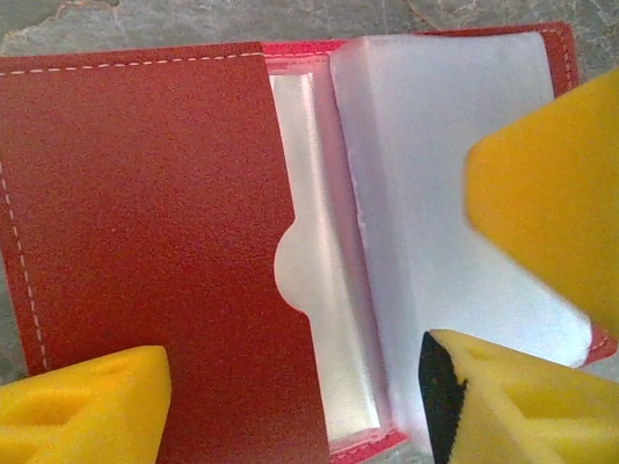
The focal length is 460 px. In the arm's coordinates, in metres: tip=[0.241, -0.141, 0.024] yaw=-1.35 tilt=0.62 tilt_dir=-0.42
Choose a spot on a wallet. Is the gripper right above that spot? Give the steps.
Wallet: at (137, 176)
Spot straight below the gripper: (273, 339)
Offset right in the picture ≈ -0.030 m
Offset up in the picture ≈ 0.037 m
Picture right, in the arm's axes = (cos(yaw), sin(yaw)) = (cos(-1.35), sin(-1.35)) = (0.219, -0.976)
Picture up, in the arm's axes = (-sin(yaw), cos(yaw)) = (0.976, 0.219)
Move = offset right · picture right + offset up · picture up = -0.030 · (0.219, -0.976) + 0.037 · (0.976, 0.219) = (0.030, 0.037) m
Target = tip + move = (0.241, -0.141) + (0.030, 0.037) = (0.271, -0.104) m
Distance to move = √(0.030² + 0.037²) = 0.048 m
Lined up (within 0.02 m)? 0.048 ≥ 0.02, so no
